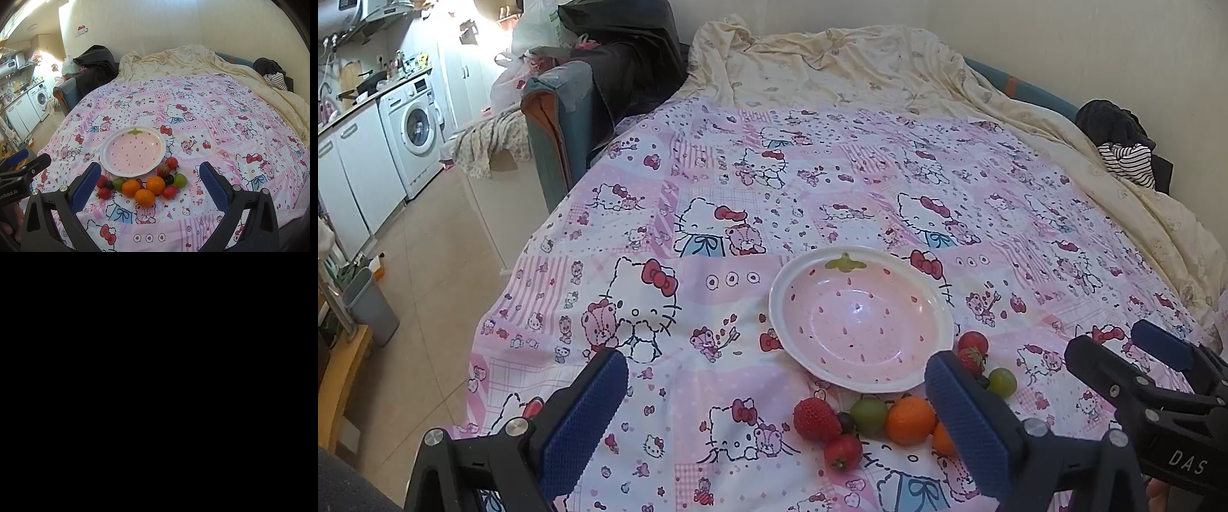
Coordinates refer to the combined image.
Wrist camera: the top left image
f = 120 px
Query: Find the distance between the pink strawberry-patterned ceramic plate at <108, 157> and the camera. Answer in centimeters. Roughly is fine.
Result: about 34 cm
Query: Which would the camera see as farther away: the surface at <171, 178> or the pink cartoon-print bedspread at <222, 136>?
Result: the pink cartoon-print bedspread at <222, 136>
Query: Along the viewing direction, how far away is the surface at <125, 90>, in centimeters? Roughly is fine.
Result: about 78 cm
